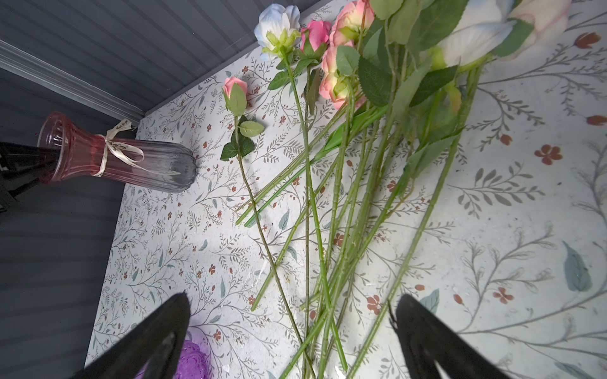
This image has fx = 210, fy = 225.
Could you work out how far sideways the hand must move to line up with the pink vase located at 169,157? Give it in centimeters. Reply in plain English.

Roughly 23.7 centimeters left for the pink vase located at 169,157.

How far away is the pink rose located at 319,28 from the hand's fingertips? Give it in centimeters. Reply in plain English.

36.4 centimeters away.

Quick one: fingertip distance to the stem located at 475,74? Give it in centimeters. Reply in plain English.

I estimate 24.2 centimeters.

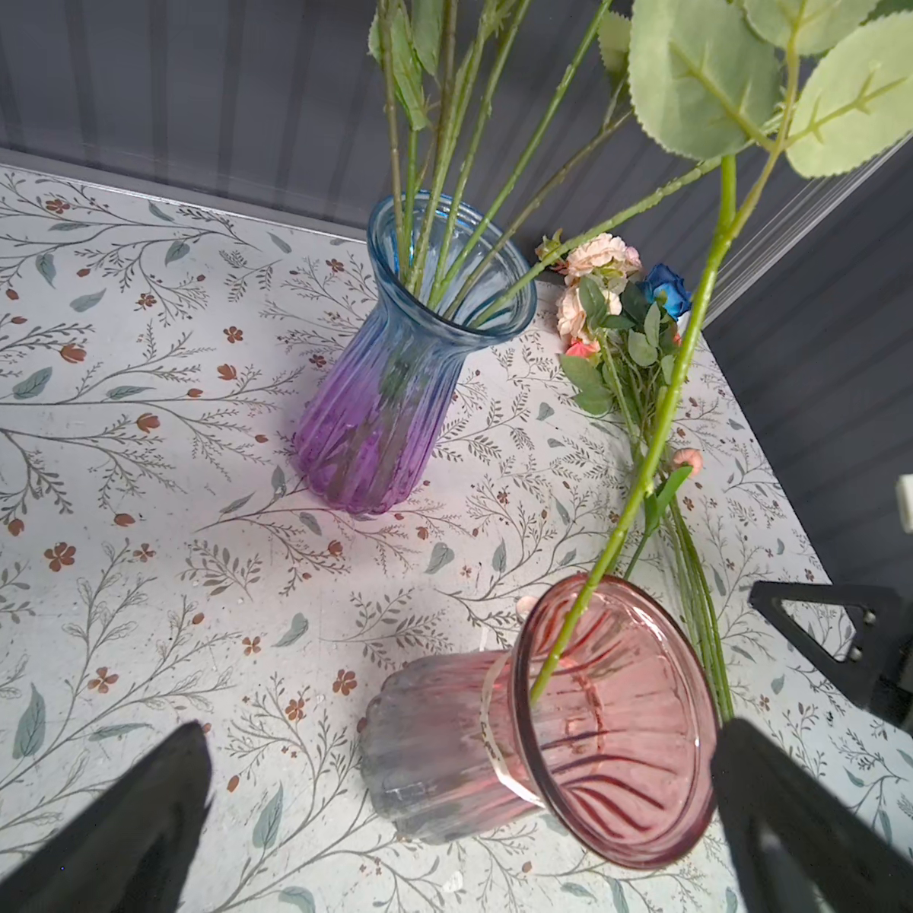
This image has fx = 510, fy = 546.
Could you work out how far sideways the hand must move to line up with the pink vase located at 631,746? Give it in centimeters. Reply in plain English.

Roughly 7.8 centimeters right for the pink vase located at 631,746.

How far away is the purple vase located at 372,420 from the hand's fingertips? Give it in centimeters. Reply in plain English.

26.0 centimeters away.

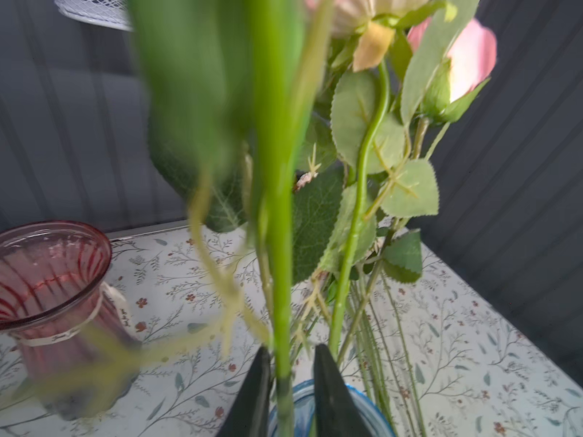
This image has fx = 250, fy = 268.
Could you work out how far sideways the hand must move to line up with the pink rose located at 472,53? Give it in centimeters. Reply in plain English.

Roughly 11.1 centimeters right for the pink rose located at 472,53.

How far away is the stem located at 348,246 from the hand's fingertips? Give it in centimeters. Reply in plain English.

6.0 centimeters away.

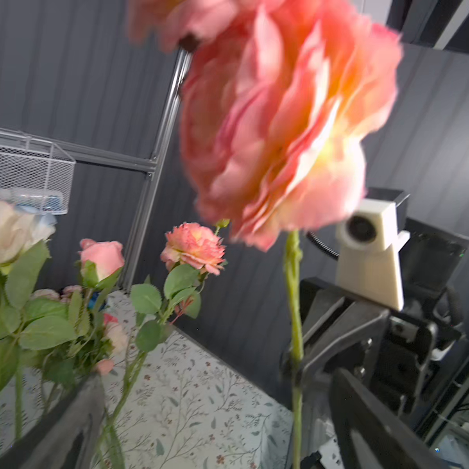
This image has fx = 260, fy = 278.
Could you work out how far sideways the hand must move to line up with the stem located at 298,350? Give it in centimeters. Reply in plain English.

Roughly 5.1 centimeters right for the stem located at 298,350.

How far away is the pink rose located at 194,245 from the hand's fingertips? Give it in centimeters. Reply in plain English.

20.2 centimeters away.

